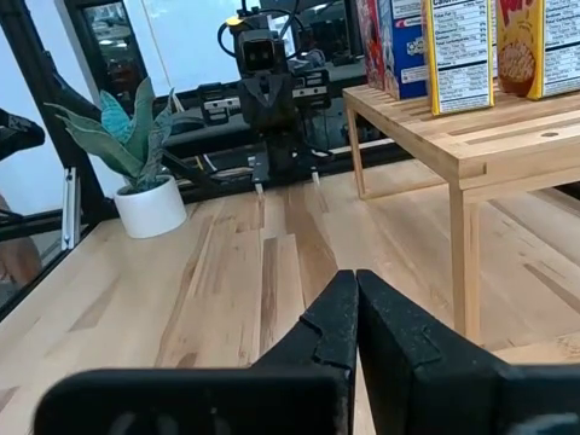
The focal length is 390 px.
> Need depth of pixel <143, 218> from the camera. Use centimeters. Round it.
63 cm.
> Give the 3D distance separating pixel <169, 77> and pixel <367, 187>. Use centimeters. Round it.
297 cm.
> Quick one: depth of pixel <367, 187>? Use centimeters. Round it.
64 cm.
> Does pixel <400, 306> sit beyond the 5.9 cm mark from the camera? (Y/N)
Y.
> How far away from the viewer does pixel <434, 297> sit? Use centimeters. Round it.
36 cm.
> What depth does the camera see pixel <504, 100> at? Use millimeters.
295 mm.
